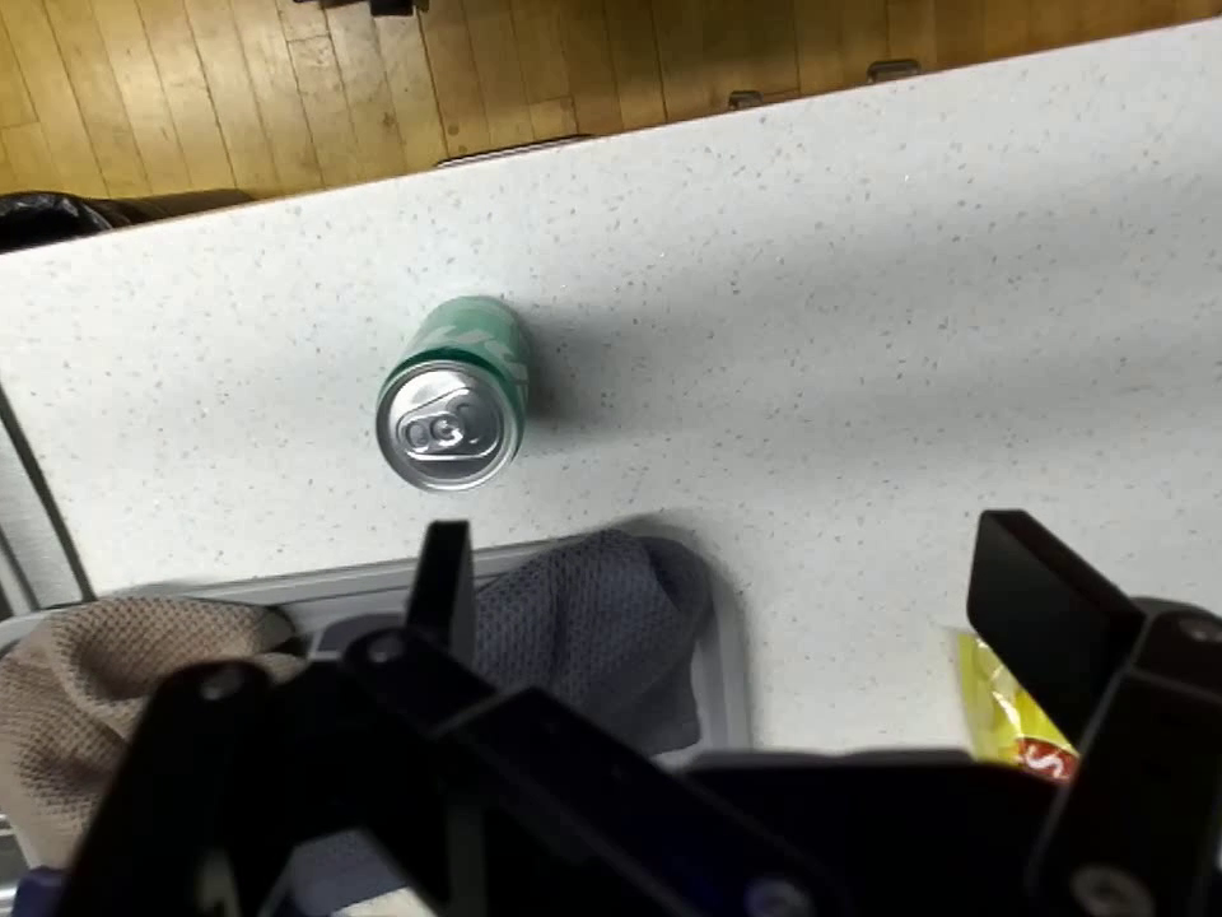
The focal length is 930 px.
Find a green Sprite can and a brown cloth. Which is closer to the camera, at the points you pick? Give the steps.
Green Sprite can: at (452, 405), depth ≈ 34.5 cm
Brown cloth: at (66, 689), depth ≈ 42.6 cm
Comparison: 34.5 < 42.6
Answer: green Sprite can
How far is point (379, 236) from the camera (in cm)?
42.6
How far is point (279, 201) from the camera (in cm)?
42.2
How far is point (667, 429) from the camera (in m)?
0.457
